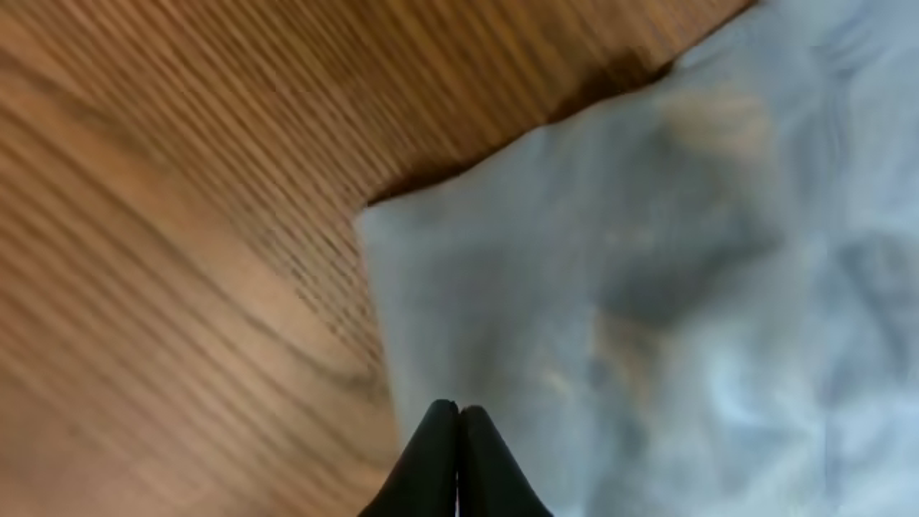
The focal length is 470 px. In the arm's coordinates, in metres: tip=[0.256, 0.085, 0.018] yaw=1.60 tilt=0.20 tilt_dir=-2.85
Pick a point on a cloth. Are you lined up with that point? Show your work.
Cloth: at (646, 286)
Where the gripper would land: (462, 361)
Gap right in the picture ≈ 0.045 m
Gap up in the picture ≈ 0.022 m
Picture right, in the arm's axes = (cos(yaw), sin(yaw)) = (cos(1.60), sin(1.60)) = (-0.029, 1.000)
Picture up, in the arm's axes = (-sin(yaw), cos(yaw)) = (-1.000, -0.029)
Move = gap right × picture right + gap up × picture up = 0.045 × (-0.029, 1.000) + 0.022 × (-1.000, -0.029) = (-0.023, 0.044) m
Target = tip + move = (0.256, 0.085) + (-0.023, 0.044) = (0.233, 0.129) m
Distance to move = √((-0.023)² + 0.044²) = 0.050 m
Lined up (within 0.02 m)? 0.050 ≥ 0.02, so no
